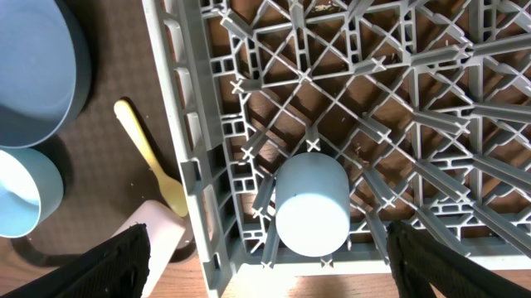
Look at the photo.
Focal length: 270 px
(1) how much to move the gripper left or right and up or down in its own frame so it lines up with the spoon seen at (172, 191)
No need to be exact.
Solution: left 11 cm and down 12 cm
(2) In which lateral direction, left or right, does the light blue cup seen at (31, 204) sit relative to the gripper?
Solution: left
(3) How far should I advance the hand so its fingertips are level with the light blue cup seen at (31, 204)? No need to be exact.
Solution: approx. 24 cm
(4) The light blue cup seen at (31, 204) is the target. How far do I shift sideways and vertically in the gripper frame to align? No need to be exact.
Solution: left 34 cm and down 16 cm
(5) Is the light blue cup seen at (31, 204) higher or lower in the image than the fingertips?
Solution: higher
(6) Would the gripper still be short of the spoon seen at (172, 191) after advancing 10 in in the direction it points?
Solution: nope
